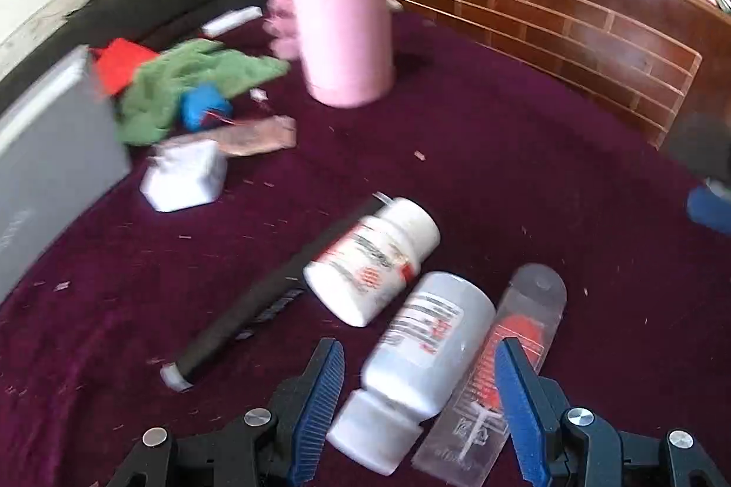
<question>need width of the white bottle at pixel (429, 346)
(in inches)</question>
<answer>~1.3 inches</answer>
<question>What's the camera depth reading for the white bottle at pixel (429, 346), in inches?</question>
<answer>~4.9 inches</answer>
